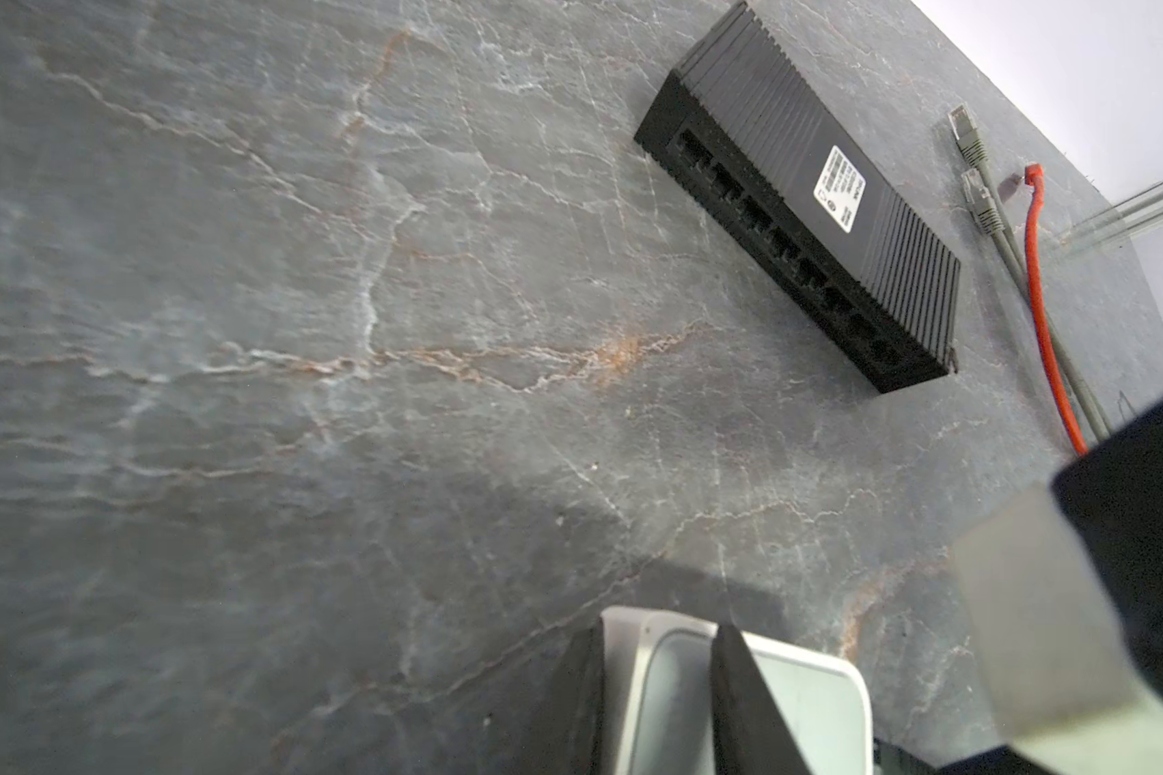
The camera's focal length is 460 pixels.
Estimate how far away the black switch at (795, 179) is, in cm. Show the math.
Actual span ≈ 14.2 cm
Opposite edges: (680, 61), (957, 345)
Apparent span = √((957 − 680)² + (345 − 61)²) = 397 px
Distance = focal length × actual span / apparent span = 460 × 14.2 / 397 = 16.5 cm
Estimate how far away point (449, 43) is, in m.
0.14
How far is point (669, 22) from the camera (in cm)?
19.3
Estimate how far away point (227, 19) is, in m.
0.11
